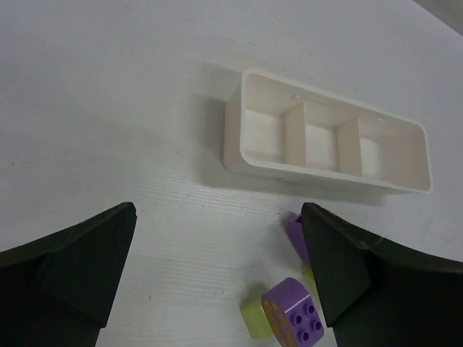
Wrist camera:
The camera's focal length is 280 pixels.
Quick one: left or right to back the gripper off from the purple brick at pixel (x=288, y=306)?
Left
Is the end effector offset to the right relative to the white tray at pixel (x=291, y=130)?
No
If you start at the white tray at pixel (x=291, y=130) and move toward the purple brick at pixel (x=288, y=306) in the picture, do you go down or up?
Down
